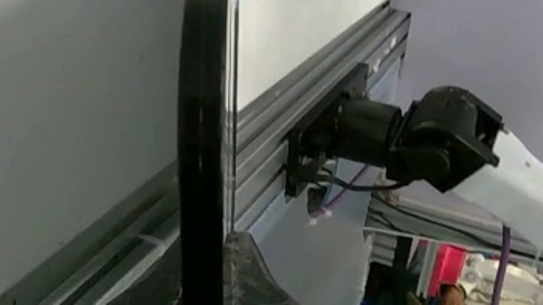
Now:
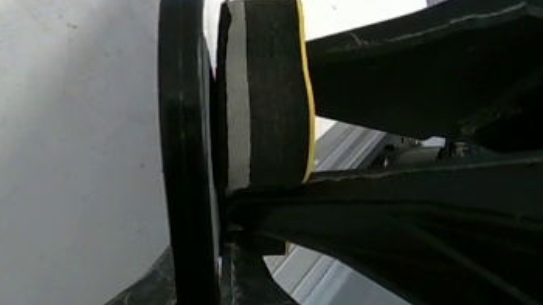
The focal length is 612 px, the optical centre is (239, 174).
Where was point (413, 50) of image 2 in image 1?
moved
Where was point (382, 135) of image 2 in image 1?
[342, 82]
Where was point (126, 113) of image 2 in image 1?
out of view
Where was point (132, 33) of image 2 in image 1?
out of view
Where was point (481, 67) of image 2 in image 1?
out of view
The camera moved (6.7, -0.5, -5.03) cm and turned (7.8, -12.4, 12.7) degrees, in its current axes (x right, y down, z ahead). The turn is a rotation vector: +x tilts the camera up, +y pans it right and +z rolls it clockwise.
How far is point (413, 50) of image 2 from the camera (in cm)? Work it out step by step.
Match in image 1: it moved, so can't triangulate
Depth ≈ 13.5 cm
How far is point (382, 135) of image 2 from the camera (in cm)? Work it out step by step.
Match in image 1: (342, 82)
Lens distortion: small
With the camera's turn undone = (342, 82) rotated by (-7.8, 12.4, -12.7) degrees = (467, 126)
Shift in x = 467 - 382 = 85 px
Pixels from centre = 467 - 239 = 228 px
Depth = (focal length × move right - pixels from centre × move ahead) / shift = (612 × 6.7 - 228 × (-5.03)) / 85 = (4100.4 - (-1146.84)) / 85 = 5247.24 / 85 = 61.7 cm
